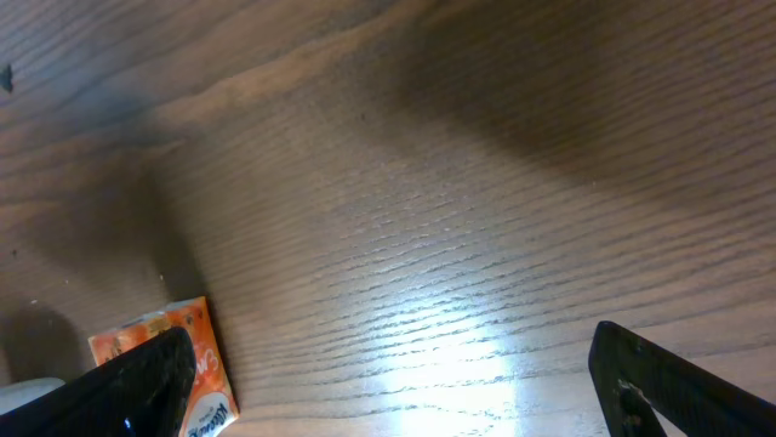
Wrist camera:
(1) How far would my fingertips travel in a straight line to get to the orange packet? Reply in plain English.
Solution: The orange packet lies roughly 162 millimeters from the fingertips.
